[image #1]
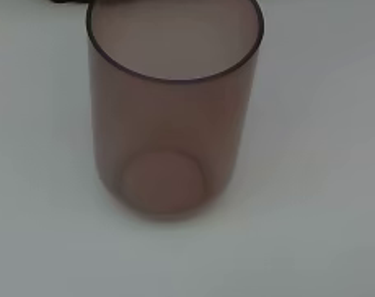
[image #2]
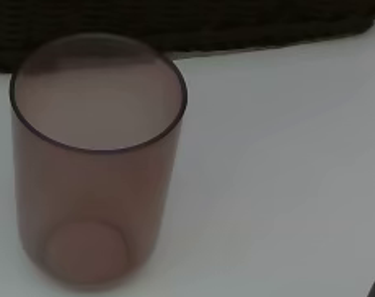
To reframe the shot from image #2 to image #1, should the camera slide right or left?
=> Left.
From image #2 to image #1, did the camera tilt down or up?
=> Down.
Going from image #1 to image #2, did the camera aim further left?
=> No.
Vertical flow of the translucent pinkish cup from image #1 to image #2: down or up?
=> Down.
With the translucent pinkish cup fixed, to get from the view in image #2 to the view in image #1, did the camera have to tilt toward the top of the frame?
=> No.
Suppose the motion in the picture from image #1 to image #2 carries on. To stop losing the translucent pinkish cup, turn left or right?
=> Left.
